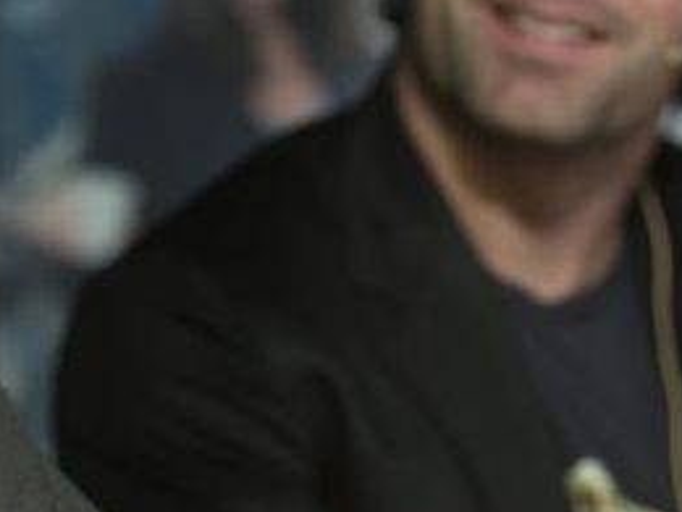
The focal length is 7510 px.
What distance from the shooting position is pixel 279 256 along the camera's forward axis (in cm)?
754

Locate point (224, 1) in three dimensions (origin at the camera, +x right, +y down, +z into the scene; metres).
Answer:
(-0.16, -0.36, 10.56)

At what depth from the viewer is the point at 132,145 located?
35.0 ft

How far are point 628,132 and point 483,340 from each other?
45 cm

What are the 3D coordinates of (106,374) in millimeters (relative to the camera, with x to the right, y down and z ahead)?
(-235, 118, 7529)

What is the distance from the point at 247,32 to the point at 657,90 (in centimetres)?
268

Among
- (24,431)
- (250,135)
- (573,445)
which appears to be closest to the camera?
(24,431)

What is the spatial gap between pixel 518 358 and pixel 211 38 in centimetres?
310

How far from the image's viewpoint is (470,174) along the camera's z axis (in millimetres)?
7780

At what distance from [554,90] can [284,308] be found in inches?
16.6

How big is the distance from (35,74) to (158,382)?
3.38 meters

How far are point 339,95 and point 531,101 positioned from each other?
2.81 metres

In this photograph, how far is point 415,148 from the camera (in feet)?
25.4

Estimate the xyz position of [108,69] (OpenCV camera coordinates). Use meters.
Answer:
(-0.33, -0.27, 10.70)

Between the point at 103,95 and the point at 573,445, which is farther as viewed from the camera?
the point at 103,95

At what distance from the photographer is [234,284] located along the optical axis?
7462mm

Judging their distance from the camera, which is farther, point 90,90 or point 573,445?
point 90,90

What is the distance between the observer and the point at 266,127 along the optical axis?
34.5 ft

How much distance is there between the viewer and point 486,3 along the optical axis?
7.70 m

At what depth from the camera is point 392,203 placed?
7653 mm

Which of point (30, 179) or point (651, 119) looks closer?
point (651, 119)

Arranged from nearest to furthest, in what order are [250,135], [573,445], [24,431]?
[24,431] → [573,445] → [250,135]

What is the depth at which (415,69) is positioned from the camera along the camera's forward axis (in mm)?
7797
